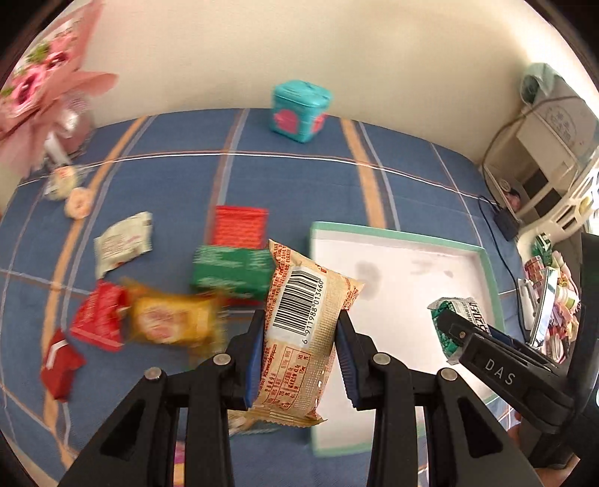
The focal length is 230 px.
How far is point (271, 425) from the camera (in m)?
0.171
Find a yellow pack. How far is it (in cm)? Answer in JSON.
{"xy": [169, 320], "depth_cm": 15.7}
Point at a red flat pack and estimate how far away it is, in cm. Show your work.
Location: (240, 225)
Endpoints: (213, 224), (266, 229)
Apparent span = sqrt((266 - 213)^2 + (229 - 224)^2) = 53 px
Actual span ≈ 6.1 cm
Depth = focal length * actual span / apparent span = 230 * 6.1 / 53 = 26.5 cm
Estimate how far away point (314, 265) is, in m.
0.127
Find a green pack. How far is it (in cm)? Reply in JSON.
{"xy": [232, 270], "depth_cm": 19.6}
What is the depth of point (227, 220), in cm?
25.2
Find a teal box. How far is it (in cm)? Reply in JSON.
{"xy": [300, 111], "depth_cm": 29.4}
